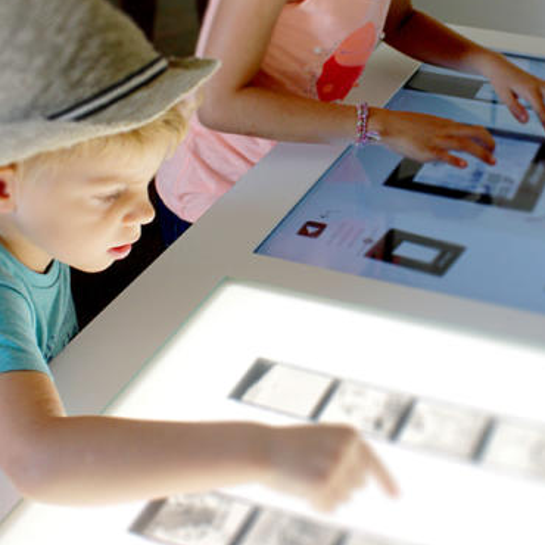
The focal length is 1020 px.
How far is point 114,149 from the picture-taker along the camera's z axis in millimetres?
755

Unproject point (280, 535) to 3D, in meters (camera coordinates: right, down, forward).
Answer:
(0.01, 0.17, 0.67)

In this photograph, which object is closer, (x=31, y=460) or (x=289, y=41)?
(x=31, y=460)

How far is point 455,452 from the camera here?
71 centimetres

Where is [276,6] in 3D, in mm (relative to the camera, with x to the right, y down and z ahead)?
(4, -261, 1000)

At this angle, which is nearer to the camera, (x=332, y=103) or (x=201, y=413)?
(x=201, y=413)

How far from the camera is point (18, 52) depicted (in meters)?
0.62

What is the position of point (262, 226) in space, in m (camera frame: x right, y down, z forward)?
(-0.01, -0.05, 1.02)

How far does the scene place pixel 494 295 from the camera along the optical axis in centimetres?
91

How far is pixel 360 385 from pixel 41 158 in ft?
0.95

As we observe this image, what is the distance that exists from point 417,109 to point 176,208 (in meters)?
0.32

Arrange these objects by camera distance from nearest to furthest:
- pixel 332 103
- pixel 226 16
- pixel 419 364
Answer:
pixel 419 364, pixel 226 16, pixel 332 103

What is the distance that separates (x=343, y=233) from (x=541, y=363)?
0.85 feet

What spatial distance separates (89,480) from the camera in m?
0.69

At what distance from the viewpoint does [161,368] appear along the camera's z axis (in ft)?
2.72

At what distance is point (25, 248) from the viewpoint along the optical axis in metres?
0.85

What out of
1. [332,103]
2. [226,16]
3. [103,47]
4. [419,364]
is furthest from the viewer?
[332,103]

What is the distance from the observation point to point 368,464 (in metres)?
0.67

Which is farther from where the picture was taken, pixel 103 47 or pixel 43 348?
pixel 43 348

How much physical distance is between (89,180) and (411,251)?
1.13 ft

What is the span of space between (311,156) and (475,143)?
18 centimetres

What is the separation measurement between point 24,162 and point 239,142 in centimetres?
54

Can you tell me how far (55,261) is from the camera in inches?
36.4
